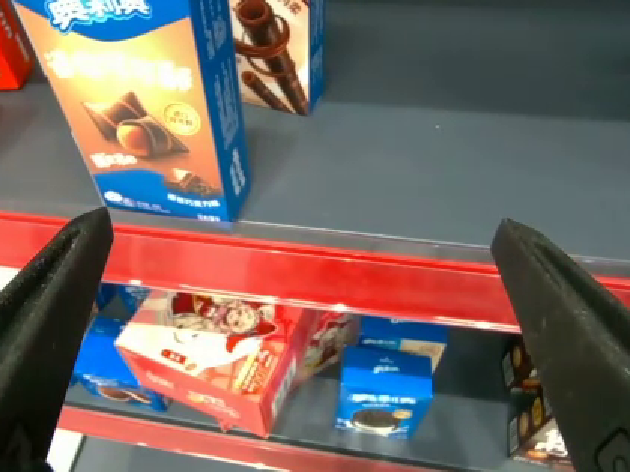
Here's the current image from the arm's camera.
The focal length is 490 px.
From the lens, the blue box at (388, 381) is about 52 cm away.
The blue box at (388, 381) is approximately 9 cm in width.
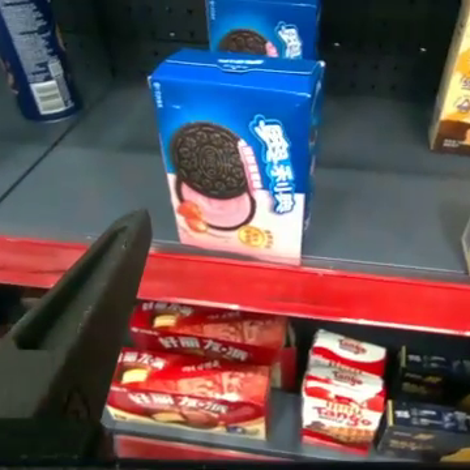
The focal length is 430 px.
From the lens, the blue can at (24, 34) is about 43 cm away.
